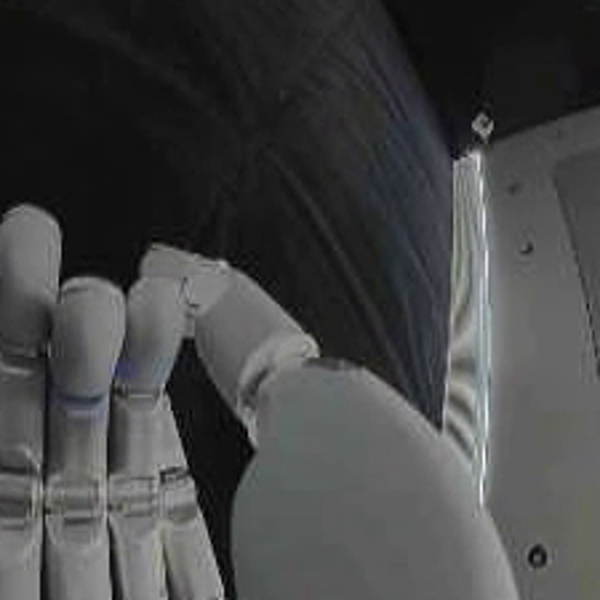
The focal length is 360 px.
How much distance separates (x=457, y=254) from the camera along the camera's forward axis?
7.317 ft

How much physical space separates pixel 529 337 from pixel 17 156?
7.511 ft

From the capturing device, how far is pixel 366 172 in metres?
1.41

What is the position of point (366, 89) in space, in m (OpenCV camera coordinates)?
(0.316, -0.765, 1.573)

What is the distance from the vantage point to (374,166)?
1474mm

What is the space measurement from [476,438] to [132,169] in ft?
6.19

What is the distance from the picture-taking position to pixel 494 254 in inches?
91.03

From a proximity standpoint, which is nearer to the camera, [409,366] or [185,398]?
[185,398]

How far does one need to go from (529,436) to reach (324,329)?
136.6 cm

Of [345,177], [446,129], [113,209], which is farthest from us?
[446,129]

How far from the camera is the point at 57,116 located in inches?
20.37

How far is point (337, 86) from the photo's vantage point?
1.35 metres

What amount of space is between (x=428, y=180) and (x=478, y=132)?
1240mm

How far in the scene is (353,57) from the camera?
1.54 metres

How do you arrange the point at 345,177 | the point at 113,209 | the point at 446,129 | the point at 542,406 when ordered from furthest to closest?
the point at 446,129
the point at 542,406
the point at 345,177
the point at 113,209

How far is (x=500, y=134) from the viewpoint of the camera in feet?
9.12

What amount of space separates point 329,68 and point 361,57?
0.39m

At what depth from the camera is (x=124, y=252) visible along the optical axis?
58.7cm

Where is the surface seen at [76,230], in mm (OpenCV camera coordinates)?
(-359, -109, 519)

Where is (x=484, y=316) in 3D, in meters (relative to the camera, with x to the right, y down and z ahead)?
(1.130, 0.031, 2.103)

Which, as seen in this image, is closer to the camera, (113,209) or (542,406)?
(113,209)

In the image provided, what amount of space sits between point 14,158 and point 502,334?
2291mm

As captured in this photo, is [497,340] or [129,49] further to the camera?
[497,340]
